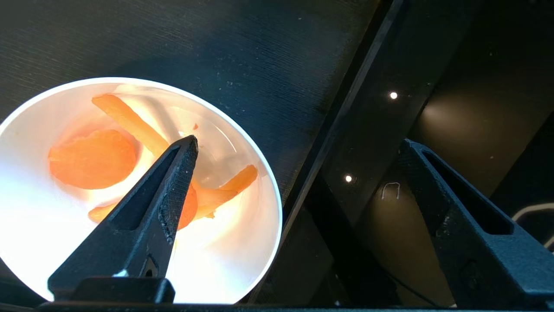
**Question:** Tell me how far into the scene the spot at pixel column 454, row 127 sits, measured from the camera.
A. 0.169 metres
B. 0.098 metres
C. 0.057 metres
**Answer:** A. 0.169 metres

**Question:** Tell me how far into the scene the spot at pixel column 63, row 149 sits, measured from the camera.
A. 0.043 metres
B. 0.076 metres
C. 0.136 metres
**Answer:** C. 0.136 metres

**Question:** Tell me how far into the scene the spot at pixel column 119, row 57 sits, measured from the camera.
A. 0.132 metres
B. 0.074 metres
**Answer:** A. 0.132 metres

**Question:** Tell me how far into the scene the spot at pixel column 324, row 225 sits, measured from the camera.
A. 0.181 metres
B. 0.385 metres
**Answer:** A. 0.181 metres

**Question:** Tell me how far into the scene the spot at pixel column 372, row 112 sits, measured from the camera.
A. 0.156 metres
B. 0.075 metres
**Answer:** A. 0.156 metres

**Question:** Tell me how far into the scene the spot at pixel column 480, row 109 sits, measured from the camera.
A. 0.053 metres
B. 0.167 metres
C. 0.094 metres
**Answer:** B. 0.167 metres

